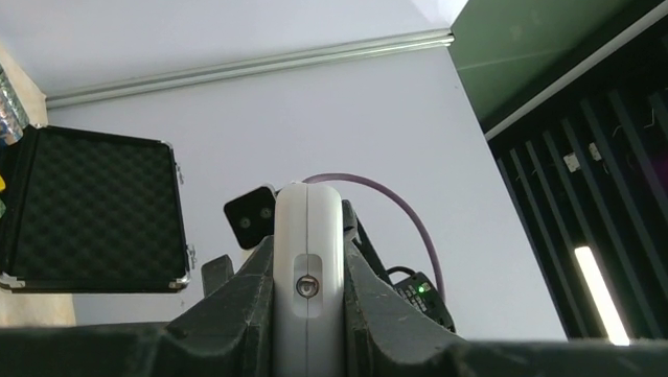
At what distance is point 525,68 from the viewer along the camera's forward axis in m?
2.165

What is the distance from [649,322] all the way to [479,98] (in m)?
1.308

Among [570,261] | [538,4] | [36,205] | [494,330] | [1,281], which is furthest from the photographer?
[570,261]

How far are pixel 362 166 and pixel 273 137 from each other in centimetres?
20.8

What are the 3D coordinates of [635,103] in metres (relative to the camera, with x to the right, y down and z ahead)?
(1.316, -0.371, 2.043)

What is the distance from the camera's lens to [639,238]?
84.45 inches

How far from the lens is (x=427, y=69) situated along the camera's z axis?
3.697ft

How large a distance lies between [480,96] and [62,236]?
2.172m

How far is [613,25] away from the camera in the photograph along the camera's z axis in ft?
6.201

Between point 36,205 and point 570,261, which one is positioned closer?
point 36,205

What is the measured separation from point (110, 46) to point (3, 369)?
93.2 cm

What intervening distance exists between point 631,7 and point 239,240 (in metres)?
2.045

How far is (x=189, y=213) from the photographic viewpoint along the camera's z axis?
915 mm

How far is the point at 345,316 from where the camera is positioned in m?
0.104

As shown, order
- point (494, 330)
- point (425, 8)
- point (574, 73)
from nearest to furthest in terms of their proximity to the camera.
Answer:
point (494, 330) < point (425, 8) < point (574, 73)

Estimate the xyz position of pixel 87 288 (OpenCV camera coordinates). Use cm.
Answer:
(-28.9, 11.7, 50.8)

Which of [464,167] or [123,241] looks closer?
[123,241]

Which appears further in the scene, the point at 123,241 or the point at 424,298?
the point at 123,241

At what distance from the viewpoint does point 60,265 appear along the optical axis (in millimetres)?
509

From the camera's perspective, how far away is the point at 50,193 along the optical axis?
584mm

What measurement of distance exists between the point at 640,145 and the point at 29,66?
221.3 centimetres

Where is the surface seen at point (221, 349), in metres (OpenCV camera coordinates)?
(-0.015, 0.022, 0.060)

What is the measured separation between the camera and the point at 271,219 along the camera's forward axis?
0.355 meters
